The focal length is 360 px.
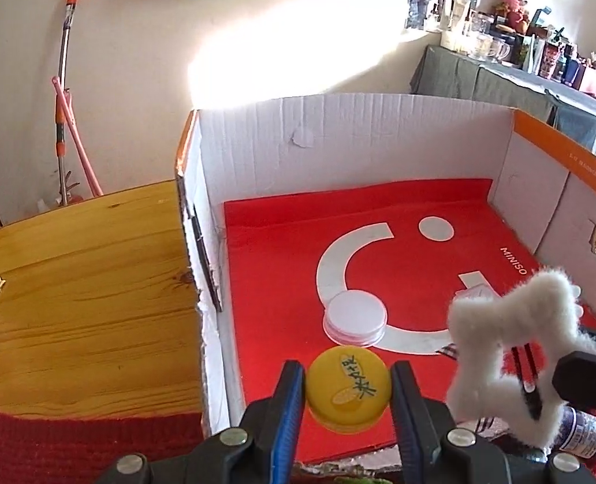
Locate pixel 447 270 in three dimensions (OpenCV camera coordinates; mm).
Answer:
(117, 21, 258)

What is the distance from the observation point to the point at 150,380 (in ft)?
0.65

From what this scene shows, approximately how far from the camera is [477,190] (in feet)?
1.05

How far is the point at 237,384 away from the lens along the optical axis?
0.19 meters

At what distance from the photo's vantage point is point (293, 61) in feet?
3.77

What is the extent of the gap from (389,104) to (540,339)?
0.742 ft

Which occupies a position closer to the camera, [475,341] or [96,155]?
[475,341]

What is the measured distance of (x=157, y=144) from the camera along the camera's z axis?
4.023 ft

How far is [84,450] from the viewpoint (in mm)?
153

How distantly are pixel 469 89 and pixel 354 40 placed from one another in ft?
1.46

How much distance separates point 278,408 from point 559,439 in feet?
0.52

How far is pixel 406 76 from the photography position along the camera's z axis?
4.090 feet

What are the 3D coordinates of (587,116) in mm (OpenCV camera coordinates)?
(741, -367, 663)

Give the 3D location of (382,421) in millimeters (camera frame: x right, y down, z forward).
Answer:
(42, 93, 163)

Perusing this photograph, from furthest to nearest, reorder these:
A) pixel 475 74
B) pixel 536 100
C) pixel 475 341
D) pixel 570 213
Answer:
1. pixel 475 74
2. pixel 536 100
3. pixel 570 213
4. pixel 475 341

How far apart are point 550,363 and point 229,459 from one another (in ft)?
0.33

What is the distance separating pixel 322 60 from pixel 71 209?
1068mm

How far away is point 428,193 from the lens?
314 mm

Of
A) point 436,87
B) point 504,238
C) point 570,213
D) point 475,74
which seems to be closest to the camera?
point 570,213

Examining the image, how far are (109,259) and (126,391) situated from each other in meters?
0.14

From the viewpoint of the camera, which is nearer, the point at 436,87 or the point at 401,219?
the point at 401,219

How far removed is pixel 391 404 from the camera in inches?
4.00

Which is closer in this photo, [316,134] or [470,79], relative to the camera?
[316,134]
